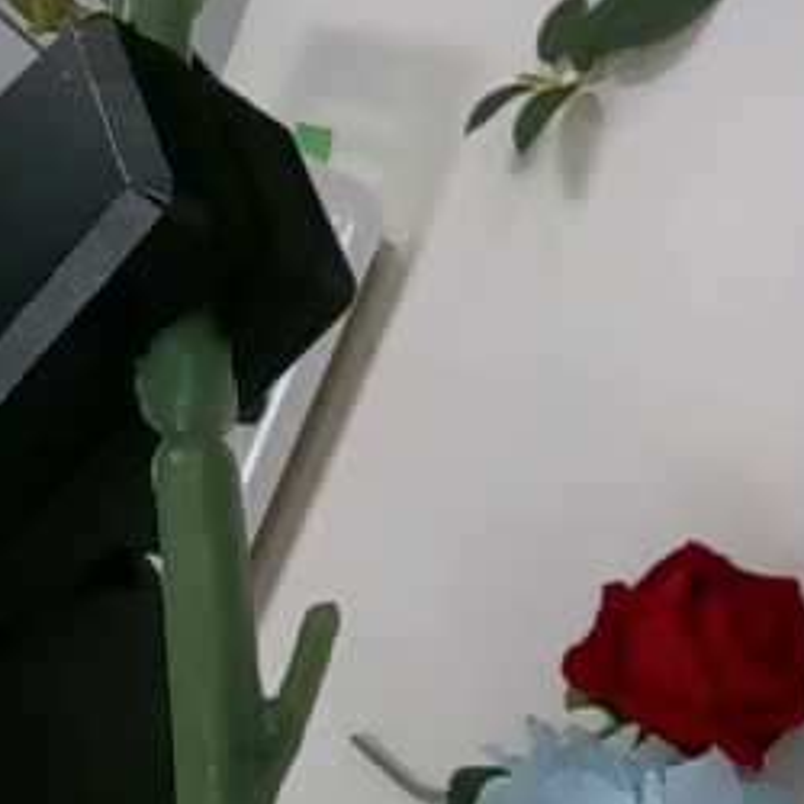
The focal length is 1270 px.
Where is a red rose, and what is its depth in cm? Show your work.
Location: (702, 648)
Edges: (661, 739), (748, 574)
Apparent span = √((748 − 661)² + (739 − 574)²) = 187 px
True span ≈ 6.9 cm
Depth = focal length × true span / apparent span = 1270 × 6.9 / 187 = 46.9 cm
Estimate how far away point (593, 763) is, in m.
0.447
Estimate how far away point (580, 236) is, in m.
0.626
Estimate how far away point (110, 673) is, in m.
0.145
